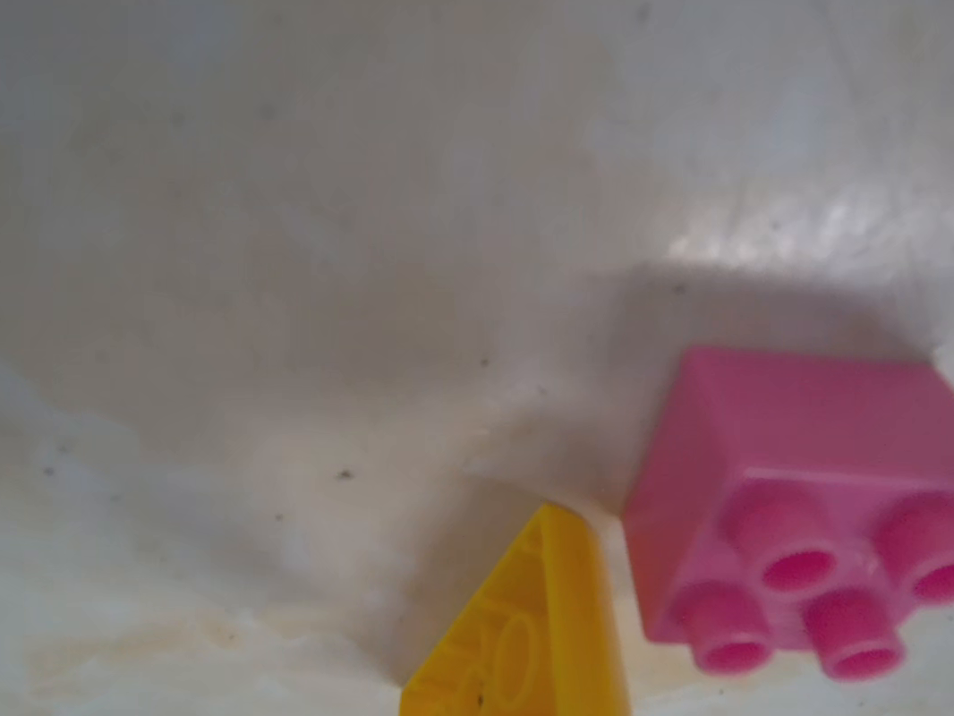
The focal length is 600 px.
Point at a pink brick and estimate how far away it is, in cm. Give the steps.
Pixel: (814, 496)
Opposite edges: (815, 653), (838, 358)
Span in pixels = sqrt((838 - 815)^2 + (653 - 358)^2) = 296 px
Physical span ≈ 3.3 cm
Distance = focal length * physical span / span in pixels = 600 * 3.3 / 296 = 6.7 cm
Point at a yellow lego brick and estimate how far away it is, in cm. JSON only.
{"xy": [515, 697], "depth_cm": 7.7}
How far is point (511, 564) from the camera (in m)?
0.088
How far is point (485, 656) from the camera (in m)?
0.088
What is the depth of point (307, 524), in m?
0.089
